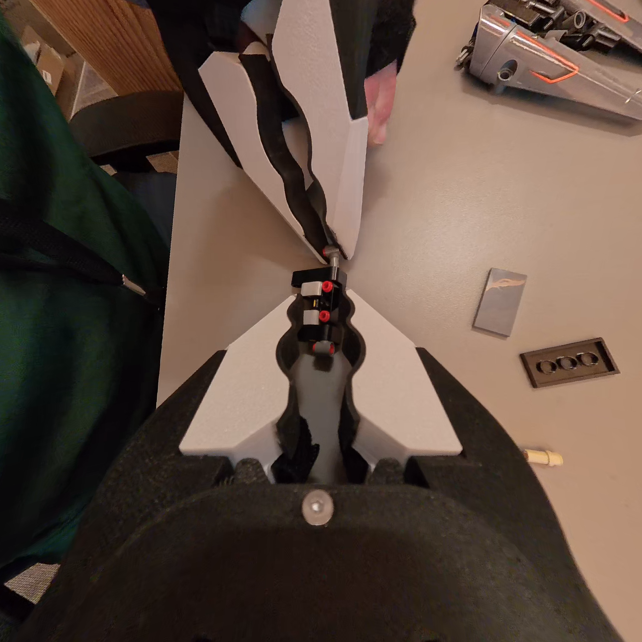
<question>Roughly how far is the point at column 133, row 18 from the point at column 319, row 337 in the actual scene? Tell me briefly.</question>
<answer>It comes to 61 cm.</answer>
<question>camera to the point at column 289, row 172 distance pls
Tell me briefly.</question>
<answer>The point at column 289, row 172 sits about 13 cm away.</answer>
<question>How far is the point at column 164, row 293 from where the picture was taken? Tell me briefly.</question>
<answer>It's 20 cm away.</answer>
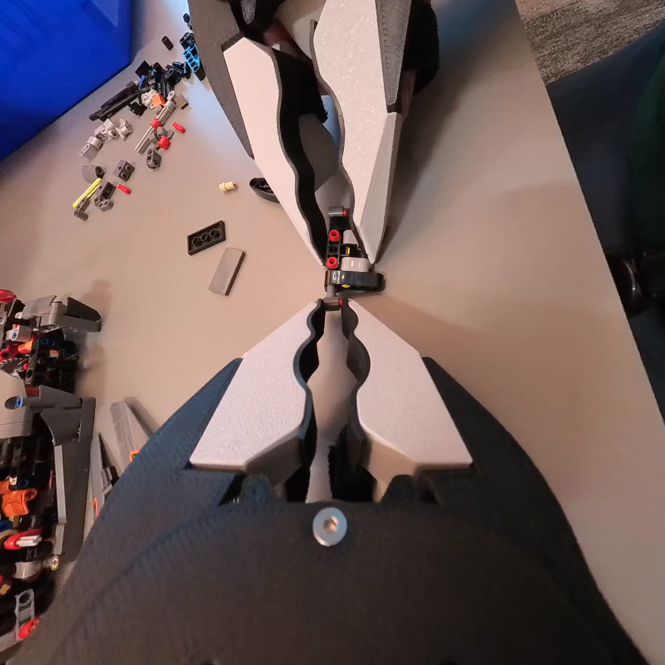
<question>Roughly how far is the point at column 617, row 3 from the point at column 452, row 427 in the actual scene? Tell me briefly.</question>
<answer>It comes to 159 cm.</answer>
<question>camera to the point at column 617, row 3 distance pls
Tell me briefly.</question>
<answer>The point at column 617, row 3 sits about 88 cm away.</answer>
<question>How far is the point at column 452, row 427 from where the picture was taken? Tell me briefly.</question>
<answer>It's 7 cm away.</answer>
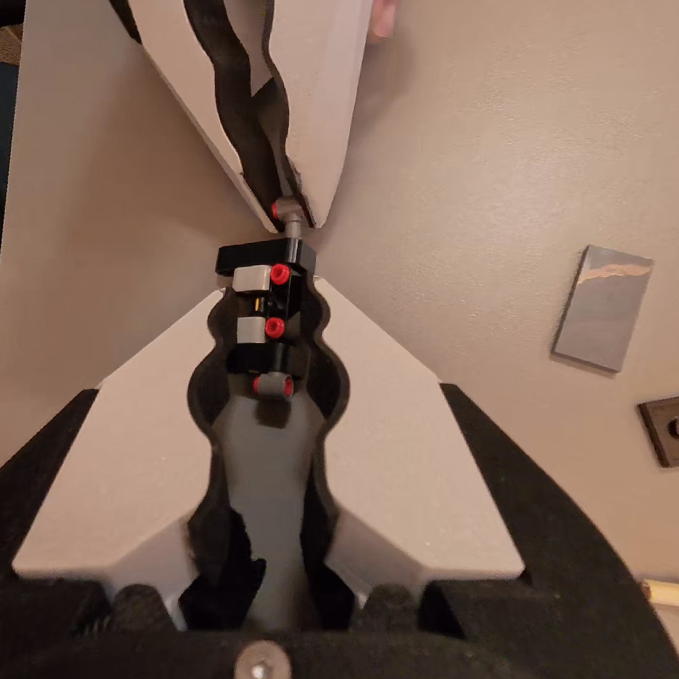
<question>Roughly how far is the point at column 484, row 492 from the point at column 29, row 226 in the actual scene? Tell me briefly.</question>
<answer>It comes to 18 cm.</answer>
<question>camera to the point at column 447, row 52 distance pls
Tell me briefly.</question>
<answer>The point at column 447, row 52 sits about 17 cm away.</answer>
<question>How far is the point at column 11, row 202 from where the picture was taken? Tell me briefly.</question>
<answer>It's 17 cm away.</answer>
